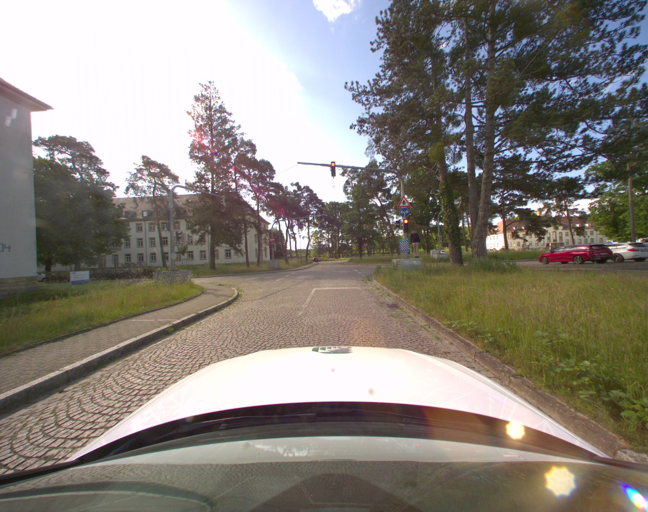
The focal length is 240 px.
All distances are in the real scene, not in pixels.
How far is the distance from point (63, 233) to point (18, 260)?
13.7m

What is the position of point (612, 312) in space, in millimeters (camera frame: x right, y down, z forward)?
(3614, 731, 3089)

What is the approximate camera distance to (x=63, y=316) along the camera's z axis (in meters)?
5.72

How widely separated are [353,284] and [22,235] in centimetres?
2028

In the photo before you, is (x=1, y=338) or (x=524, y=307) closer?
(x=524, y=307)

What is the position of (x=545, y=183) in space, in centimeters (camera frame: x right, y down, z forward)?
(1273, -413, 1422)

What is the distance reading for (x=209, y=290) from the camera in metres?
13.2

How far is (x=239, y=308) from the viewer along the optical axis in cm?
800

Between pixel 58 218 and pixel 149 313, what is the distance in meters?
35.1

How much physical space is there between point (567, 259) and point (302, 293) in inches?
827

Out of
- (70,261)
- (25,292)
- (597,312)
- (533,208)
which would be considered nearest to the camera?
(597,312)

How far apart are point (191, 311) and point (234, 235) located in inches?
868

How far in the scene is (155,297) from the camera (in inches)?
340

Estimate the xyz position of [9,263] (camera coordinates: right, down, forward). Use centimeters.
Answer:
(-1861, 51, 1413)

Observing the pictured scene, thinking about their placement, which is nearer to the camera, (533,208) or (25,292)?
(25,292)

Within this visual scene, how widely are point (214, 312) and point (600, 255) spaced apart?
2406cm

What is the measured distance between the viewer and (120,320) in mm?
6250

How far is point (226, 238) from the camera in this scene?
27380mm

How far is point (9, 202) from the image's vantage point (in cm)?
1428

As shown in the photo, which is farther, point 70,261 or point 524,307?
point 70,261

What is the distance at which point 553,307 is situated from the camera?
3.73m

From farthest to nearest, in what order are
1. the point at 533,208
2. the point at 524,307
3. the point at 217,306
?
the point at 533,208
the point at 217,306
the point at 524,307

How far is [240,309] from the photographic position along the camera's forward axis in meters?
7.78
